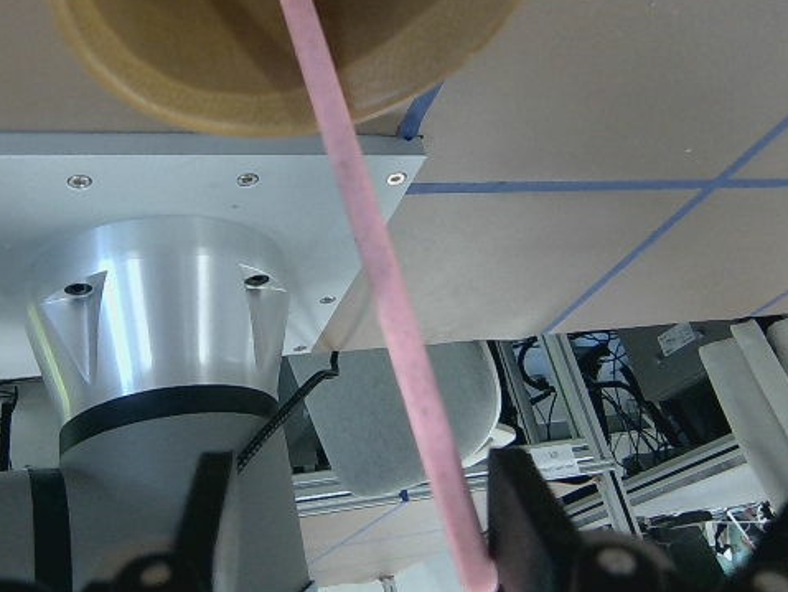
What move in the plane normal to the approach direction makes the tool tip face the chopstick at pixel [335, 147] head-on? Roughly is fine. -> Aiming the tool tip at the chopstick at pixel [335, 147] without moving forward requires 1 cm left and 7 cm up.
What depth does the camera see the chopstick at pixel [335, 147] at? Roughly is fine. -> The distance between the lens and the chopstick at pixel [335, 147] is 14 cm.
